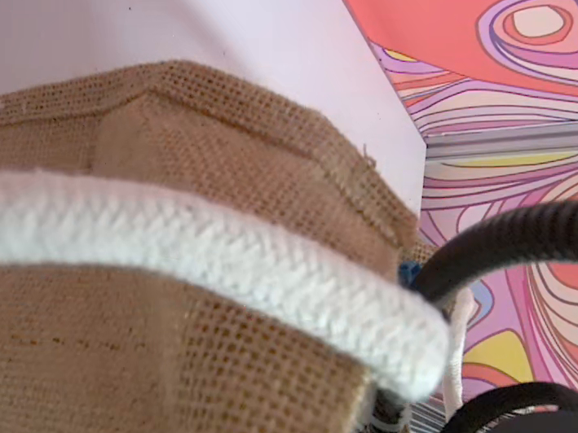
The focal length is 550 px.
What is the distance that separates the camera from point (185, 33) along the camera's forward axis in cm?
38.3

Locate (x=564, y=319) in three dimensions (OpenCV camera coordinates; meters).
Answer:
(0.397, 0.147, 0.848)

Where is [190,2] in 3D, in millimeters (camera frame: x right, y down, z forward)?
(-70, -136, 389)

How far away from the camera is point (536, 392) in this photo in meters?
0.171

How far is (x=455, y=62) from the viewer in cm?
79.4

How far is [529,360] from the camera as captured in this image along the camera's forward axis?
2.803 ft

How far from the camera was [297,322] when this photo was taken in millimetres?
81

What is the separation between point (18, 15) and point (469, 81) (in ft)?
2.246

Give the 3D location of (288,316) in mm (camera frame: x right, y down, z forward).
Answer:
(0, 14, 80)

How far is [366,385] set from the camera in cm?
8.4

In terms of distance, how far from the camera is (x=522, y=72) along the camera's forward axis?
80.8cm

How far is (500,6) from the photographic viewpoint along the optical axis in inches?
27.59

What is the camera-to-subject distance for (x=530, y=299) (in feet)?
2.861
